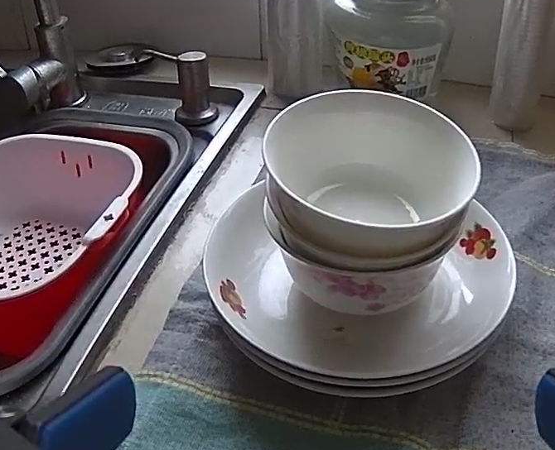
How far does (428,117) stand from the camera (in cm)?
34.1

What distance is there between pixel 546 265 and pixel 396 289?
0.487ft

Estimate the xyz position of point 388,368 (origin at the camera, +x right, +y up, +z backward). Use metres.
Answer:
(0.057, -0.074, -0.308)

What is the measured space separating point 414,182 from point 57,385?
236 mm

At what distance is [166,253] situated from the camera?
0.425 meters

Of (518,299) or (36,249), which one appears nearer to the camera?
(518,299)

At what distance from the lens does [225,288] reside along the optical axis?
34.3cm

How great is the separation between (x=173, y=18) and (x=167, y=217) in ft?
1.065

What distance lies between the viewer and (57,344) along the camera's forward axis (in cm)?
36.2

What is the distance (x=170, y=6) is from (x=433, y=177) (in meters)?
0.443

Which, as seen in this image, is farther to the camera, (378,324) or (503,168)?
(503,168)

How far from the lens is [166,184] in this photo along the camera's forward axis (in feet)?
1.608

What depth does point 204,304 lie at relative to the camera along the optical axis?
1.227 feet

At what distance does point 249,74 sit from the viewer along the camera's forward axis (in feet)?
2.093

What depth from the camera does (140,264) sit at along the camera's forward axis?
0.406m

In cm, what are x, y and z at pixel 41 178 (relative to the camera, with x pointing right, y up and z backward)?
(-22.3, 4.3, -54.8)

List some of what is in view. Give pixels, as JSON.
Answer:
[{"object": "glass jar", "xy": [393, 28]}]

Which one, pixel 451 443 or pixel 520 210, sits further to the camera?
pixel 520 210
